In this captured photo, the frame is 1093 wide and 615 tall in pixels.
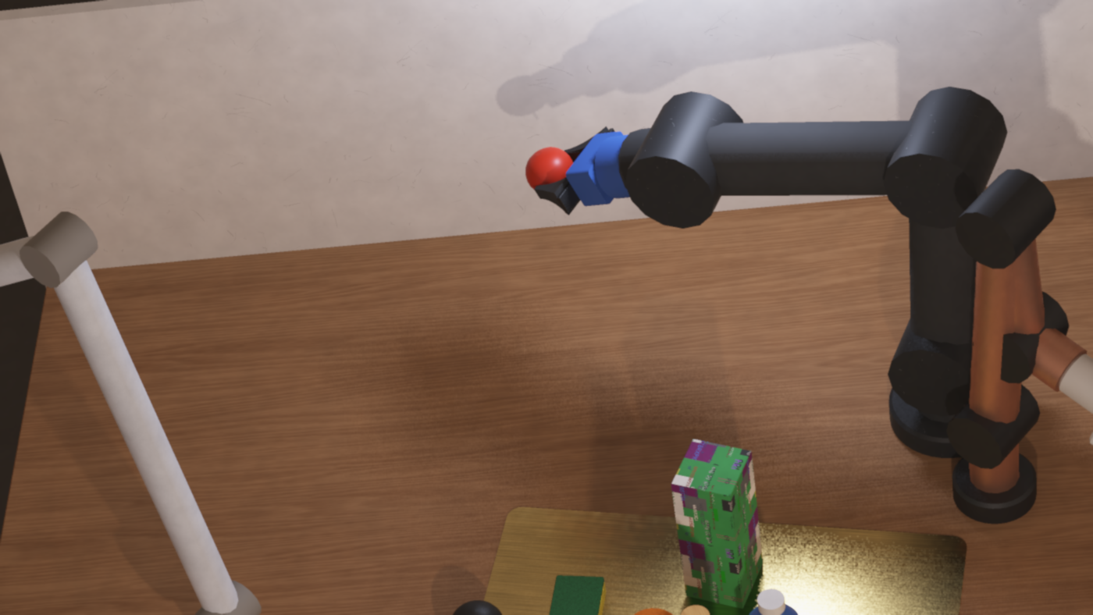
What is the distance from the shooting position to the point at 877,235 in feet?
12.14

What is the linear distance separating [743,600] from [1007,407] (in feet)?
1.24

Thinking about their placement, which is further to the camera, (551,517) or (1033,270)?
(551,517)

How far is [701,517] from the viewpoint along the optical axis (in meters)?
3.18

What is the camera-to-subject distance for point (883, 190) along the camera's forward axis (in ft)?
10.38

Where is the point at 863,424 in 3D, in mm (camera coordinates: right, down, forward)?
(390, 144, 3458)

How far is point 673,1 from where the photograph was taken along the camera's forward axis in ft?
11.57

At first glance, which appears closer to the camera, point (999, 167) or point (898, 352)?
point (898, 352)

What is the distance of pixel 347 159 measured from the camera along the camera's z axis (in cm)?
370.7

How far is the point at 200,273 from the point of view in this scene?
3.81 m

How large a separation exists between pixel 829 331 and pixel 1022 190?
61.6cm

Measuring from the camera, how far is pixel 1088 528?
10.808ft

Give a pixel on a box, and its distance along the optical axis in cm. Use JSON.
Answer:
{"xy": [717, 523], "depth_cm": 317.5}

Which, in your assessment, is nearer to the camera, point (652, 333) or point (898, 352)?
point (898, 352)

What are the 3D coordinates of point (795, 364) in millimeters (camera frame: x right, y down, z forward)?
(315, 72, 3546)

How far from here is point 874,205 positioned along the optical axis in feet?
12.28

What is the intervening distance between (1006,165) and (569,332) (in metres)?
0.62

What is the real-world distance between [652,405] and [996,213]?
2.236ft
